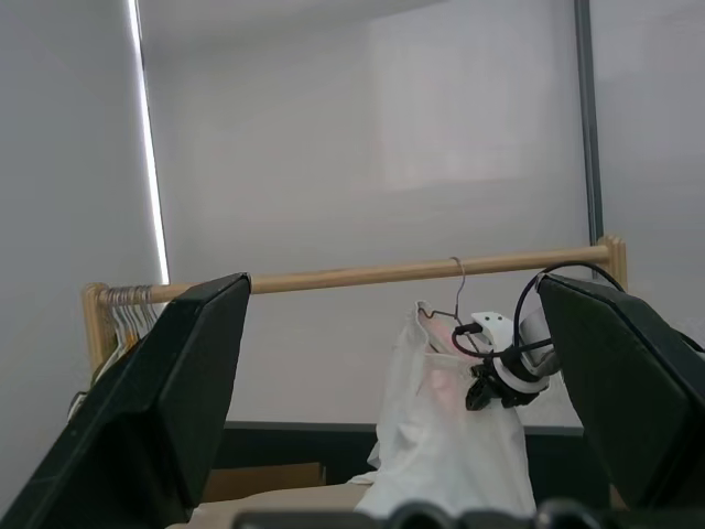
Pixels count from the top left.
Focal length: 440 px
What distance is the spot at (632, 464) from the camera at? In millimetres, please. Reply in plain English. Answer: Measured from the camera, the spot at (632, 464) is 73 millimetres away.
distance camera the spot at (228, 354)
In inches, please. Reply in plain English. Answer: In this image, the depth of the spot at (228, 354) is roughly 3.5 inches.
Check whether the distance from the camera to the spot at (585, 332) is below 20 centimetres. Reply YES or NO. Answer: YES
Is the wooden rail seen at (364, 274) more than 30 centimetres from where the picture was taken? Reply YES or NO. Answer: YES
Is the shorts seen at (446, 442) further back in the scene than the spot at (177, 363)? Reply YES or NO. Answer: YES
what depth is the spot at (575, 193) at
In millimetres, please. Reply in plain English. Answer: The spot at (575, 193) appears at a camera distance of 984 millimetres.
